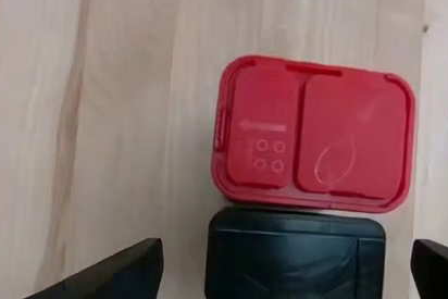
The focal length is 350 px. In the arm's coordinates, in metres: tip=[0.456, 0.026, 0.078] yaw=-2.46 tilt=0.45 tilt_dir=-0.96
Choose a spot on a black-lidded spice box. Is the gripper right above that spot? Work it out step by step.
Black-lidded spice box: pixel (297, 261)
Going straight down, the gripper lands at: (288, 250)
Offset right in the picture: about 0.003 m
Offset up in the picture: about -0.004 m
Picture right, in the arm's axes = (cos(yaw), sin(yaw)) = (cos(-2.46), sin(-2.46)) = (-0.777, -0.630)
Picture up, in the arm's axes = (-sin(yaw), cos(yaw)) = (0.630, -0.777)
Move = offset right * picture right + offset up * picture up = 0.003 * (-0.777, -0.630) + (-0.004) * (0.630, -0.777) = (-0.005, 0.001) m
Goal = tip + move = (0.456, 0.026) + (-0.005, 0.001) = (0.451, 0.027) m
Length of the move = sqrt((-0.005)^2 + 0.001^2) = 0.005 m
Lined up (within 0.02 m)? 0.005 < 0.02, so yes
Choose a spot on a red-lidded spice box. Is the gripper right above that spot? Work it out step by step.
Red-lidded spice box: pixel (314, 132)
Going straight down, the gripper lands at: (288, 250)
Offset right in the picture: about 0.009 m
Offset up in the picture: about 0.036 m
Picture right, in the arm's axes = (cos(yaw), sin(yaw)) = (cos(-2.46), sin(-2.46)) = (-0.777, -0.630)
Picture up, in the arm's axes = (-sin(yaw), cos(yaw)) = (0.630, -0.777)
Move = offset right * picture right + offset up * picture up = 0.009 * (-0.777, -0.630) + 0.036 * (0.630, -0.777) = (0.016, -0.034) m
Goal = tip + move = (0.456, 0.026) + (0.016, -0.034) = (0.472, -0.008) m
Length of the move = sqrt(0.016^2 + (-0.034)^2) = 0.038 m
Lined up (within 0.02 m)? 0.038 >= 0.02, so no
